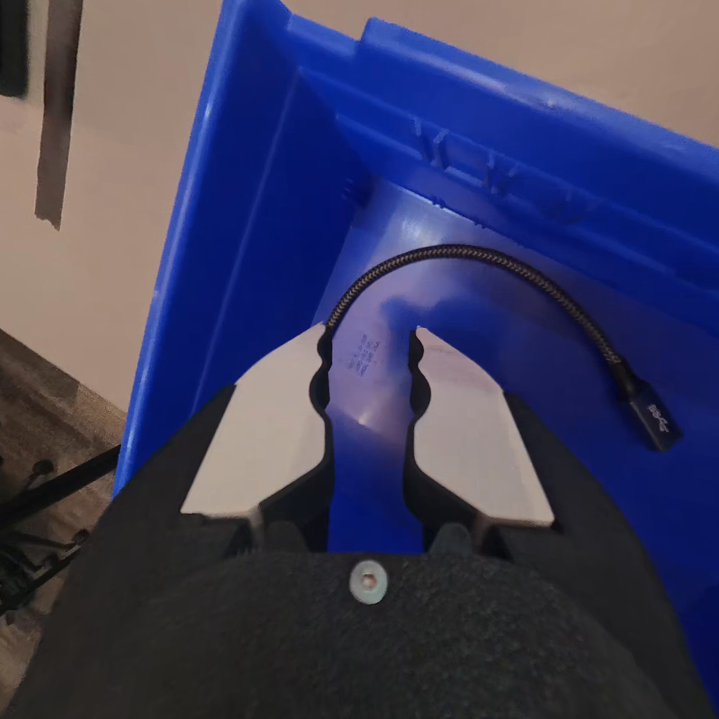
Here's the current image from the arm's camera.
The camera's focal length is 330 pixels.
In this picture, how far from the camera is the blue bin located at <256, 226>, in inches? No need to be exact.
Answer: 5 in
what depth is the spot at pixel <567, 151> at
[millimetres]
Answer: 72 mm
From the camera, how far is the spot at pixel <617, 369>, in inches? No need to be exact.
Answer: 6 in
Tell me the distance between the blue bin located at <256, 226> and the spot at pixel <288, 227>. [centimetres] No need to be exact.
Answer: 2 cm
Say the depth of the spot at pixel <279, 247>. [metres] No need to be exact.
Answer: 0.14 m
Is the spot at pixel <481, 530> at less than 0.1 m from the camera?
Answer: yes
